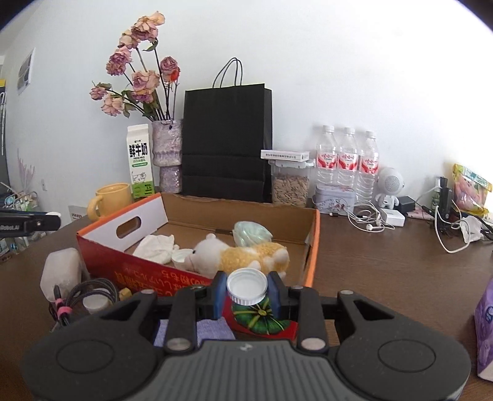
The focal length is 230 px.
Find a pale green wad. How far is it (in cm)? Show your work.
Location: (251, 233)
Endpoints: (233, 234), (271, 234)
Size in the image = 271 - 233 = 38 px
Real size ~ 5.7 cm
Distance from the camera = focal length * real size / size in the image = 230 * 5.7 / 38 = 34.5 cm
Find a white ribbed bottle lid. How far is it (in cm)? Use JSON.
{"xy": [247, 287], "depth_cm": 11.8}
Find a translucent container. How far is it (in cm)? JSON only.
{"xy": [62, 274], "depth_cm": 23.0}
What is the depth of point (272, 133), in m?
0.66
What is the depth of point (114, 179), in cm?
90.7
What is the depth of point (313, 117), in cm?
60.3
